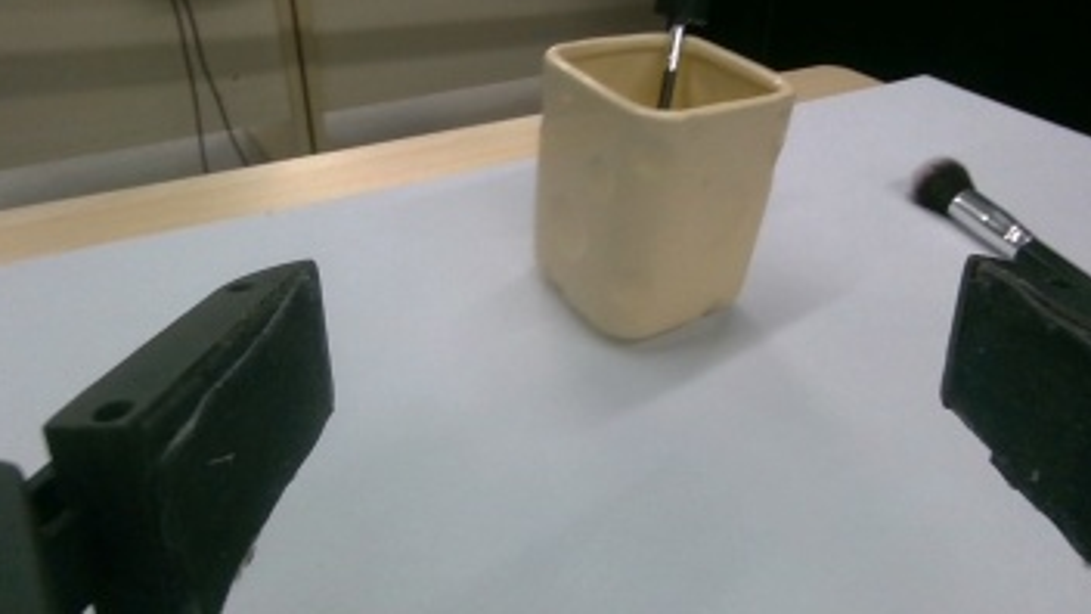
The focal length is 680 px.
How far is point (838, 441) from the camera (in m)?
0.256
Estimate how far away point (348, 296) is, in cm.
30.5
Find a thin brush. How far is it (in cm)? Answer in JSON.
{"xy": [671, 41], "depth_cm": 30.3}
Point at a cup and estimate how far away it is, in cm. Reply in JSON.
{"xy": [661, 203], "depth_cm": 24.7}
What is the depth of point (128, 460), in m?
0.057
